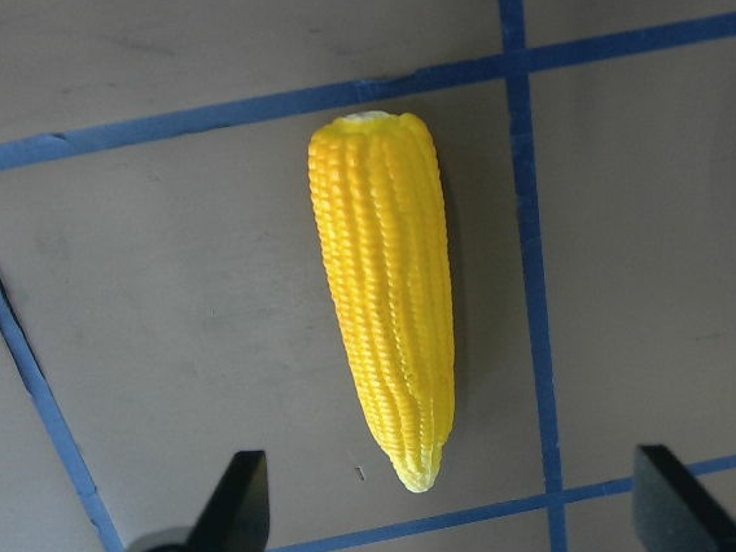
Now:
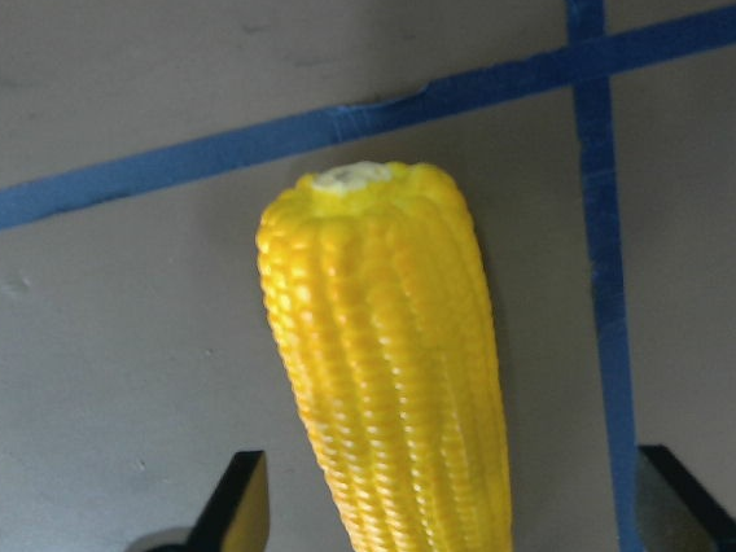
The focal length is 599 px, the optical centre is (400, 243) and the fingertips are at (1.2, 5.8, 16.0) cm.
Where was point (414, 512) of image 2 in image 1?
[388, 323]
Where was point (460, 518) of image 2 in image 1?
[417, 333]
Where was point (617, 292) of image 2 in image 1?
[534, 217]
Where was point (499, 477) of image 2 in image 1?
[444, 316]
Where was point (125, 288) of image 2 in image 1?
[218, 186]
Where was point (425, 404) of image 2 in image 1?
[398, 248]
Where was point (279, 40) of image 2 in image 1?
[328, 38]
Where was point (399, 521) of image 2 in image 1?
[380, 329]
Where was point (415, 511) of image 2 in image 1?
[389, 322]
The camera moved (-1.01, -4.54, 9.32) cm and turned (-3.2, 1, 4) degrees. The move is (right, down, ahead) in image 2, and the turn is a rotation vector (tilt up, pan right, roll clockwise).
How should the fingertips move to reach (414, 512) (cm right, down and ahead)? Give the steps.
Match in image 1: (388, 323)
Lens distortion: small
With the camera's turn undone = (388, 323) rotated by (3.2, -1, -4) degrees = (382, 290)
Disparity in y = 290 - 512 = -222 px
Pixels from centre = 290 - 243 = 47 px
Depth = (focal length * move down - pixels from centre * move ahead) / disparity = (599 * (-4.54) - 47 * 9.32) / (-222) = (-2719.46 - 438.04) / (-222) = -3157.5 / (-222) = 14.2 cm
Right of the camera = (x - centre x) * depth / focal length = (414 - 400) * 14.2 / 599 = 0.3 cm
Down from the camera = (y - centre y) * depth / focal length = (512 - 243) * 14.2 / 599 = 6.4 cm
Offset = (right, down, depth) - fingertips = (0.3, 6.4, 14.2) - (1.2, 5.8, 16.0) = (-0.9, 0.6, -1.8) cm
Between the fingers? yes
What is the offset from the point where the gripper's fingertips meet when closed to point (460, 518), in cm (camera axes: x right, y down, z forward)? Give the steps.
Match in image 1: (417, 333)
Lens distortion: small
With the camera's turn undone = (417, 333) rotated by (3.2, -1, -4) degrees = (411, 298)
Disparity in y = 298 - 518 = -220 px
Pixels from centre = 298 - 243 = 55 px
Depth = (focal length * move down - pixels from centre * move ahead) / disparity = (599 * (-4.54) - 55 * 9.32) / (-220) = (-2719.46 - 512.6) / (-220) = -3232.06 / (-220) = 14.7 cm
Right of the camera = (x - centre x) * depth / focal length = (460 - 400) * 14.7 / 599 = 1.5 cm
Down from the camera = (y - centre y) * depth / focal length = (518 - 243) * 14.7 / 599 = 6.7 cm
Offset = (right, down, depth) - fingertips = (1.5, 6.7, 14.7) - (1.2, 5.8, 16.0) = (0.3, 0.9, -1.3) cm
Between the fingers? yes
